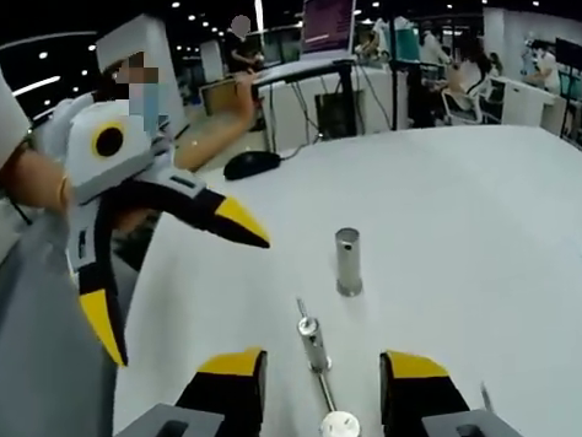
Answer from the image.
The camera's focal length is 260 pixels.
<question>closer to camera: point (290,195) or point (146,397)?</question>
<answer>Point (146,397)</answer>
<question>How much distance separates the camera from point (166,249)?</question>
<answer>~13.3 inches</answer>
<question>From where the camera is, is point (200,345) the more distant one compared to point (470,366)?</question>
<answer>Yes</answer>
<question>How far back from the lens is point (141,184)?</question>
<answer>~7.4 inches</answer>
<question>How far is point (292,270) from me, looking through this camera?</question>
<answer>~10.4 inches</answer>
